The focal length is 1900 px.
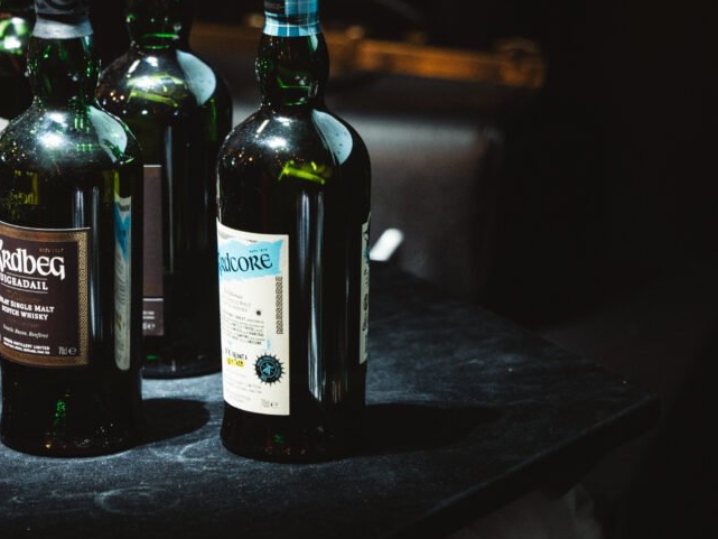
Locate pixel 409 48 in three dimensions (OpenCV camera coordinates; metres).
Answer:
(0.06, -0.25, 2.13)

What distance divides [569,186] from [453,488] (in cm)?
101

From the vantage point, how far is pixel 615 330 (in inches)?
78.3

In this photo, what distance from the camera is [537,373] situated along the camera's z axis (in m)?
1.31

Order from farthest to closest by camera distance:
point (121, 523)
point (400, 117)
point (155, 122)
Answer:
point (400, 117)
point (155, 122)
point (121, 523)

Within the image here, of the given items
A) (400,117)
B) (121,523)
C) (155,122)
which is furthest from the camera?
(400,117)

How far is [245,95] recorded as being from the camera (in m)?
2.00

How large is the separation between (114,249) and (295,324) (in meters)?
0.12

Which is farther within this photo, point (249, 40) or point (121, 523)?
point (249, 40)

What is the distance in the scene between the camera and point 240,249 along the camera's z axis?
1100 millimetres

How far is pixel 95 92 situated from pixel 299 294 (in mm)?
186

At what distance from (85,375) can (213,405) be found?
14cm

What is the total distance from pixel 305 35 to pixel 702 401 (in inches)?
40.6

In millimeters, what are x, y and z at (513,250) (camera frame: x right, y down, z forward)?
(159, -20, 1989)

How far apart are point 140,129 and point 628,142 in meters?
1.15

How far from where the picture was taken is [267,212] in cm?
110

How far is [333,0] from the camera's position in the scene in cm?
235

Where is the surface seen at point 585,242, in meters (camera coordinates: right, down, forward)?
(0.25, -0.03, 2.11)

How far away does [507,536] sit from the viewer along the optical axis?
1196 mm

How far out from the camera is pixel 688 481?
1.96 m

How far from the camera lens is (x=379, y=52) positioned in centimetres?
213

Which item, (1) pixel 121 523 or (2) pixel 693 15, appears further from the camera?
(2) pixel 693 15
